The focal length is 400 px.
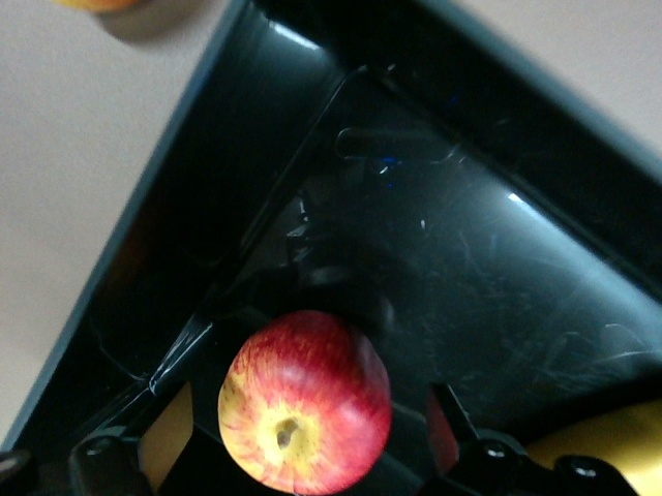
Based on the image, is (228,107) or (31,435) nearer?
(228,107)

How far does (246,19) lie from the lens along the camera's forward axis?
0.092 metres

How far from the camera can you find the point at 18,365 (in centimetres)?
26.0

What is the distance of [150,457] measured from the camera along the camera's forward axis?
0.380 ft

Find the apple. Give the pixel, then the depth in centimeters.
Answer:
(305, 402), 15.0 centimeters

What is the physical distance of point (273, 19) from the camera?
0.341 ft

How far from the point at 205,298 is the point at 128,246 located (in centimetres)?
11.1

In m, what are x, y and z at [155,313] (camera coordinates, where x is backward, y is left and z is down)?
(-0.170, 0.076, 0.026)

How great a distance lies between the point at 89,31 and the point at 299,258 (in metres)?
0.150

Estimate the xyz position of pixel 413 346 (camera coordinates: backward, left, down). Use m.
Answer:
(-0.207, -0.041, 0.049)

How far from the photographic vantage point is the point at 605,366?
193mm

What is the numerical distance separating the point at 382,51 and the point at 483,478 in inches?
5.49

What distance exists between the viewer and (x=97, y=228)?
0.221 m

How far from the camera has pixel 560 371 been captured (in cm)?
19.7

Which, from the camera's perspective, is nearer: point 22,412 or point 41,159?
point 22,412

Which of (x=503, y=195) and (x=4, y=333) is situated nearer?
(x=503, y=195)

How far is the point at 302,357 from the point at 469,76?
0.115 metres

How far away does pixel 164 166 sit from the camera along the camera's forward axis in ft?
0.330
